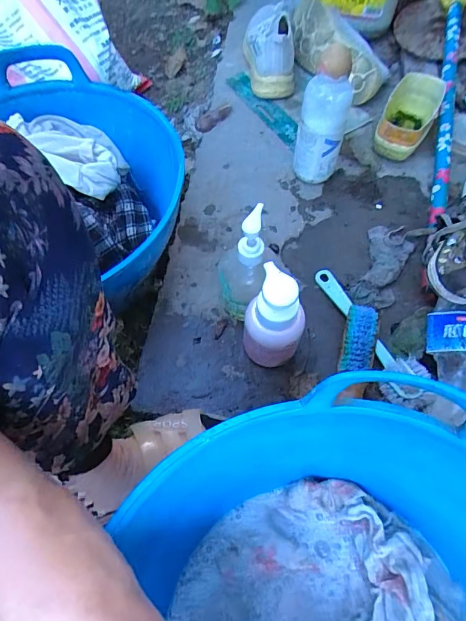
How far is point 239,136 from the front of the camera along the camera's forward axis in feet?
2.371

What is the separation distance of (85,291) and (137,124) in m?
0.443

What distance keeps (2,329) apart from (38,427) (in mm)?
106

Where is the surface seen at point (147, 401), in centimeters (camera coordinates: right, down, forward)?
(-10.5, 11.2, 51.3)

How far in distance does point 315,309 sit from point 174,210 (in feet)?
0.756

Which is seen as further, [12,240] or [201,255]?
[201,255]

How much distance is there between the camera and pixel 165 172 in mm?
639

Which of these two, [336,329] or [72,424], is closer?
[72,424]

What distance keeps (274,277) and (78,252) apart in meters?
0.216

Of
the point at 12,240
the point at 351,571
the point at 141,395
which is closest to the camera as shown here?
the point at 12,240

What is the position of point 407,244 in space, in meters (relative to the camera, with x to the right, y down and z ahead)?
(0.258, -0.098, 0.617)

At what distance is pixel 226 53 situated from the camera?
827 millimetres

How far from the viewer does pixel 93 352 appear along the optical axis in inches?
12.32

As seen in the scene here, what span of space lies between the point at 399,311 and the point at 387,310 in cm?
1.6

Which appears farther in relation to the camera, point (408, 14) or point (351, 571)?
point (408, 14)

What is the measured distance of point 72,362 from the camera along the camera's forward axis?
27.9 cm

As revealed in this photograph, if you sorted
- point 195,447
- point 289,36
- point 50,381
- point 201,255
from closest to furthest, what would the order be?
1. point 50,381
2. point 195,447
3. point 201,255
4. point 289,36

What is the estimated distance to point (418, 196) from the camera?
0.664 m

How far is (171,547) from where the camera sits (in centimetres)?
37.0

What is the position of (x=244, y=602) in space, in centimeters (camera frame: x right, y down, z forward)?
(1.0, 27.3, 39.0)

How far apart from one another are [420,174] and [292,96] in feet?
0.896

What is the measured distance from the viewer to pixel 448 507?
1.246ft

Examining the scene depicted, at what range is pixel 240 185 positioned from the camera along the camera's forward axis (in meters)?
0.685
